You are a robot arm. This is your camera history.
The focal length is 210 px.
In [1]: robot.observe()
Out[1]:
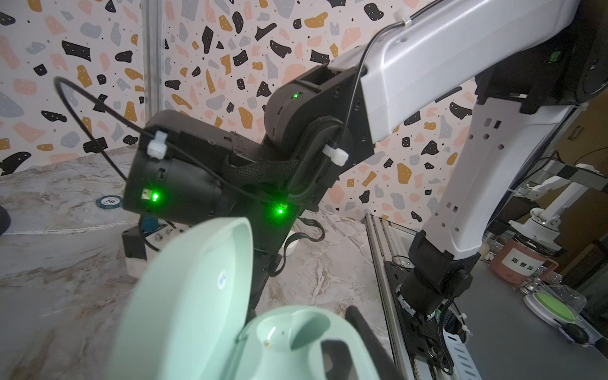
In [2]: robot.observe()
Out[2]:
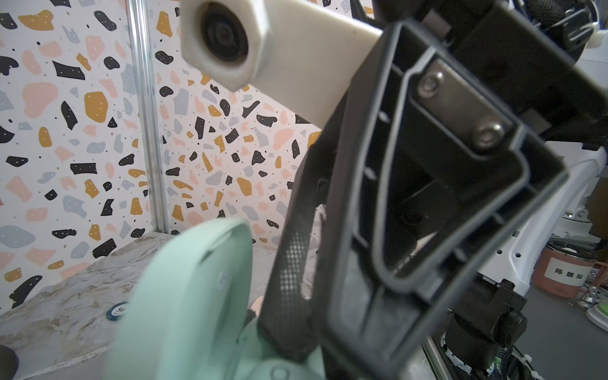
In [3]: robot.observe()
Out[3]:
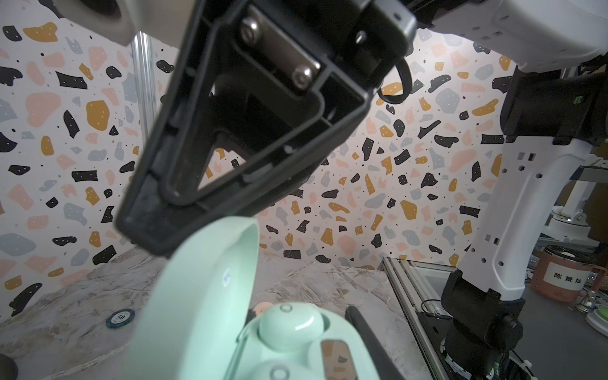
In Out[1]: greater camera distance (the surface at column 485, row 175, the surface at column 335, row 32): the surface at column 335, row 32
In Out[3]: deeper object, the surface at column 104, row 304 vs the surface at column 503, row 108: the surface at column 104, row 304
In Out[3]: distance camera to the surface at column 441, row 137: 57.9 cm
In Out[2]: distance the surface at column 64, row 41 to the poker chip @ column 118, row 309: 49.2 cm
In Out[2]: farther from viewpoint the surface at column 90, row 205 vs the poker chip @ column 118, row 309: the surface at column 90, row 205
